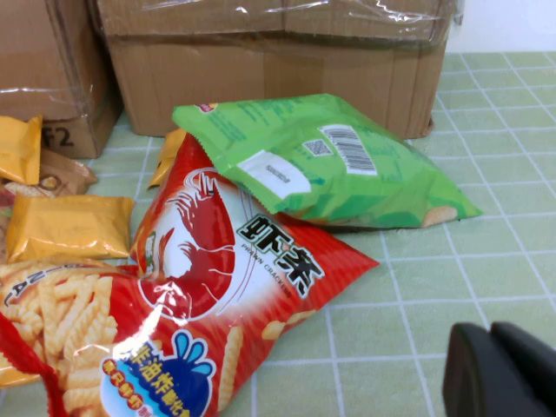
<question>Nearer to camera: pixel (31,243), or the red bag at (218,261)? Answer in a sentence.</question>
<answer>The red bag at (218,261) is closer to the camera.</answer>
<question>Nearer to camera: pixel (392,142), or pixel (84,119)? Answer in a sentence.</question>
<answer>Pixel (392,142) is closer to the camera.</answer>
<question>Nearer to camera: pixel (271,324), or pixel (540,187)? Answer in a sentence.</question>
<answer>Pixel (271,324) is closer to the camera.</answer>
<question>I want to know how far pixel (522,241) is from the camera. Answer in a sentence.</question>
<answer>The depth is 15.0 inches.</answer>
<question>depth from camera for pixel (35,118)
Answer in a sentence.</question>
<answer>That's 16.6 inches.</answer>
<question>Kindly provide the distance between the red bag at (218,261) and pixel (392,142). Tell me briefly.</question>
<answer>Around 5.8 inches.</answer>
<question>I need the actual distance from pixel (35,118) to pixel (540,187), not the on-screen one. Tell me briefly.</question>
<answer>Best guess: 16.0 inches.</answer>
